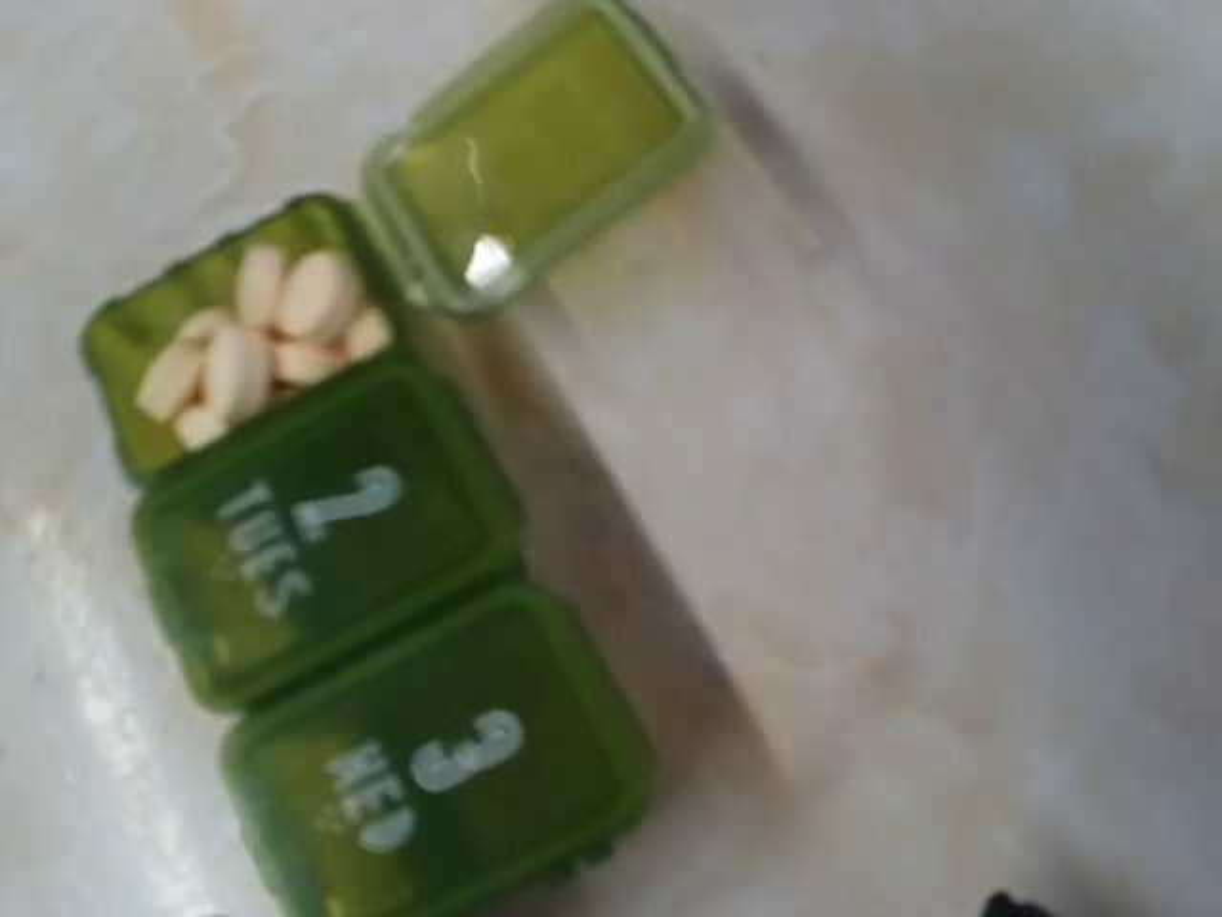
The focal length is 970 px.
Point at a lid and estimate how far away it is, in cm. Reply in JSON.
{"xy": [478, 755], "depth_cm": 9.5}
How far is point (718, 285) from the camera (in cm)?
13.6
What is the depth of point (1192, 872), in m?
0.108
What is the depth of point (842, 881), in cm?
11.1
